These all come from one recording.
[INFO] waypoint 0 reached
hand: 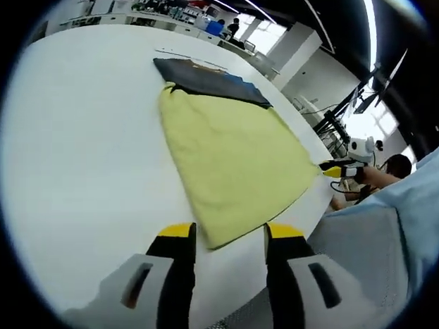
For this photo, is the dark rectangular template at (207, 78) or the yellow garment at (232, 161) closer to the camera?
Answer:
The yellow garment
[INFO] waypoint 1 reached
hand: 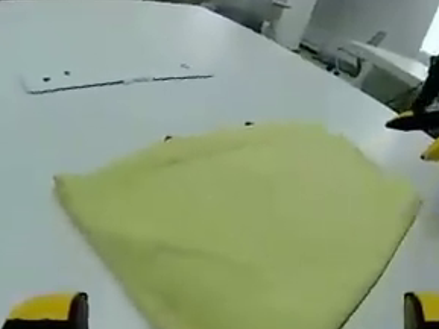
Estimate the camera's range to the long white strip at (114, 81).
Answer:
0.392 metres
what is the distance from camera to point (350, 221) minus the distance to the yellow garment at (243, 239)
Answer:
0.053 metres
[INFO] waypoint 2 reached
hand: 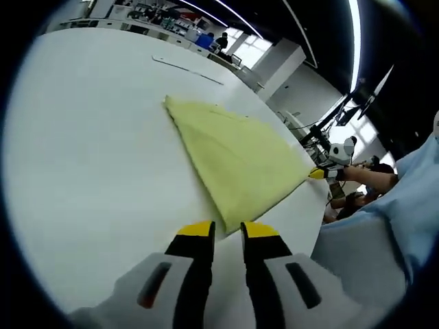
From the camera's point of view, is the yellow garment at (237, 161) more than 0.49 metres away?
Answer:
No
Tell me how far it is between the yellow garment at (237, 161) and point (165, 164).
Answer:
0.102 metres
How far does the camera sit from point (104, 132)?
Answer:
0.104 metres
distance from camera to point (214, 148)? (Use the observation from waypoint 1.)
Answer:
0.318 metres
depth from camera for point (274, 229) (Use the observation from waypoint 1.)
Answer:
0.249 metres
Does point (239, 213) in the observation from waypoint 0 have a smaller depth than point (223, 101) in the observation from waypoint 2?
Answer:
Yes
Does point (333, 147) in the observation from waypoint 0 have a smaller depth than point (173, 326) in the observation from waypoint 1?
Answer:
No
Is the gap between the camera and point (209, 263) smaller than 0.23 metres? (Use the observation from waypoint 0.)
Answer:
Yes
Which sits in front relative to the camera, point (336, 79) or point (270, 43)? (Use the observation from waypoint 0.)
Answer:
Point (336, 79)
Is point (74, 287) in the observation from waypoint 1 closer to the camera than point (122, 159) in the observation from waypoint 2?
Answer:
No
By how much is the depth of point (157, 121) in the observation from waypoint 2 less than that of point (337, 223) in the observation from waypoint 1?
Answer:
0.113 metres
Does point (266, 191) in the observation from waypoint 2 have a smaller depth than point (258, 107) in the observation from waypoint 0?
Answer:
Yes
